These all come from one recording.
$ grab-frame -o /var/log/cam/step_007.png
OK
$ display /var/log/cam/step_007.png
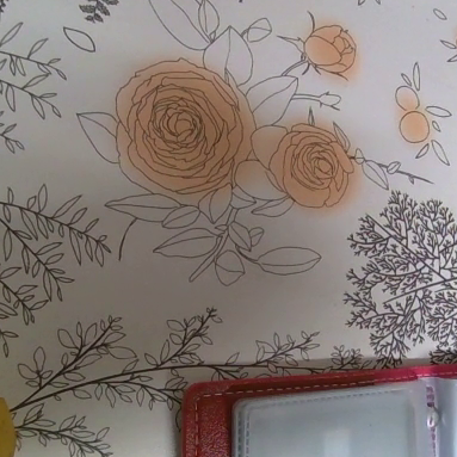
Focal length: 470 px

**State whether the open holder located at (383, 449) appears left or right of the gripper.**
right

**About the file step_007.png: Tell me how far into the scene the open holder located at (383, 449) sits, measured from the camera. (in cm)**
14.3

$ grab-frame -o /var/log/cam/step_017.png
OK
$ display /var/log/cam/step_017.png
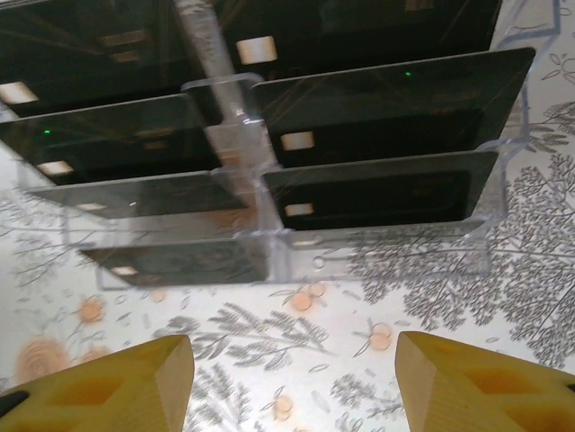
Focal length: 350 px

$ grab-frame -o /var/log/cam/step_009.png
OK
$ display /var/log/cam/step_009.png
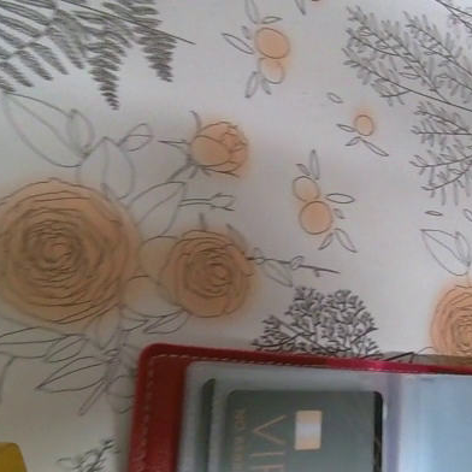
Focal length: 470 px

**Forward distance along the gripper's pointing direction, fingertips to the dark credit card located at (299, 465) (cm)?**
3.7

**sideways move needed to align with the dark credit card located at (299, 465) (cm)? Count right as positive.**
+1.4

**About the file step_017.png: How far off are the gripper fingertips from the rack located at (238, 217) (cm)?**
12.5

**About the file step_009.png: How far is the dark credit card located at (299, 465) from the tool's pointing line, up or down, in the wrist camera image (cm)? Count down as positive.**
+4.0

